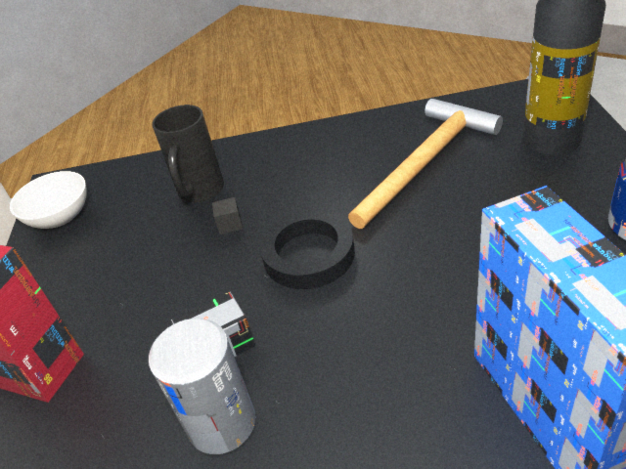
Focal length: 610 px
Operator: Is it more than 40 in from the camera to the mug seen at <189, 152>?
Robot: no
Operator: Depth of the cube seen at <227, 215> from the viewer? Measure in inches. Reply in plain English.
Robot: Relative to the camera, the cube seen at <227, 215> sits at a depth of 30.3 in.
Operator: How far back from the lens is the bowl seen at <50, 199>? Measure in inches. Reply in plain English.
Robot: The bowl seen at <50, 199> sits 34.8 in from the camera.
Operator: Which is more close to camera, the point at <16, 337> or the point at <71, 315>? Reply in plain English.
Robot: When the point at <16, 337> and the point at <71, 315> are compared by distance to the camera, the closer is the point at <16, 337>.
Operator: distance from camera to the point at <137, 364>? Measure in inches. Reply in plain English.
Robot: The depth at the point at <137, 364> is 25.6 in.
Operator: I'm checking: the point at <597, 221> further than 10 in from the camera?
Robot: yes
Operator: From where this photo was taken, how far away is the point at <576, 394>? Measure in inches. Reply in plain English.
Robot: The depth of the point at <576, 394> is 16.9 in.
